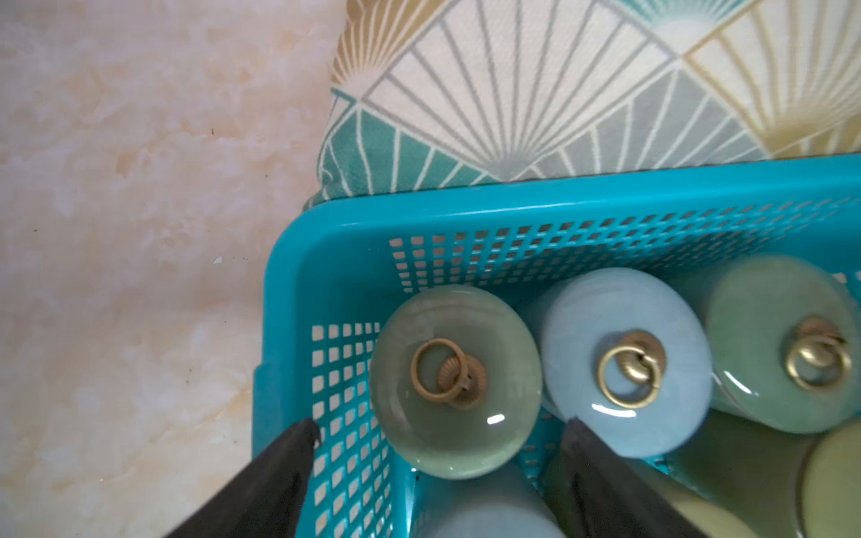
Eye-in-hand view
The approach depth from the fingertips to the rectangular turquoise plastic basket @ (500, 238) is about 8.1 centimetres.
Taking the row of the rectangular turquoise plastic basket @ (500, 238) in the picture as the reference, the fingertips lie below it.
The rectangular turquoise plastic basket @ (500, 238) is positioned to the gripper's right.
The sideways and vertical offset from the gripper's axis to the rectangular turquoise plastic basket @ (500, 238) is 3.4 centimetres right and 3.0 centimetres up.
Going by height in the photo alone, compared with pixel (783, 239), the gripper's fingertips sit lower.
